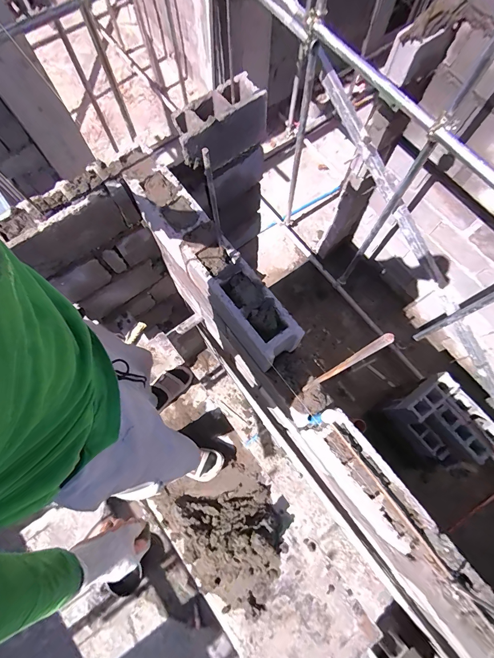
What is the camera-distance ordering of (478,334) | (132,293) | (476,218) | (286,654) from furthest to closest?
1. (478,334)
2. (476,218)
3. (132,293)
4. (286,654)

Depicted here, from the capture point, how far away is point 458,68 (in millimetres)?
1372

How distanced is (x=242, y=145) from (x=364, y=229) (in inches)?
68.46

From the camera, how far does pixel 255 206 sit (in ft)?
5.038

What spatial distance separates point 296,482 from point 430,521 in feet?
5.618

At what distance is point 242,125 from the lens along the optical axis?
3.579 ft

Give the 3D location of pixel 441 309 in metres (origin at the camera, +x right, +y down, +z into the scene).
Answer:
(1.438, -0.141, 2.396)

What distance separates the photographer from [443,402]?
1.986m

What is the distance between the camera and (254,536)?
3.450 feet

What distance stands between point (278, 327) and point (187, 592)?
2392 millimetres

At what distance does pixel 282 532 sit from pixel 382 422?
1639mm

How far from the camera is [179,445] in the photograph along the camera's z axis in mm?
721

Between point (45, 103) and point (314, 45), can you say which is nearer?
point (314, 45)

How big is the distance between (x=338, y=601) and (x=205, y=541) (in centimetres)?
49.4

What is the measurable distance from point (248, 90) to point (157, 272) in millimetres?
769

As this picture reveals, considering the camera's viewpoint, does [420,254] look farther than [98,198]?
Yes

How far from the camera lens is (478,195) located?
5.585 ft

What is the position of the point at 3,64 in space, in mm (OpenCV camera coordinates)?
(-1284, -1398, 1708)

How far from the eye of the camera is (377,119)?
5.561 ft

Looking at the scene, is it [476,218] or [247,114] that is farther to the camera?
[476,218]

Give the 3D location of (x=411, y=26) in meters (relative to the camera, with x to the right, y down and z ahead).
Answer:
(0.636, -1.170, 1.252)

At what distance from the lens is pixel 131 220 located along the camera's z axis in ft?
3.568

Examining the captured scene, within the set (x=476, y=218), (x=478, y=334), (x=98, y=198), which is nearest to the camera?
(x=98, y=198)
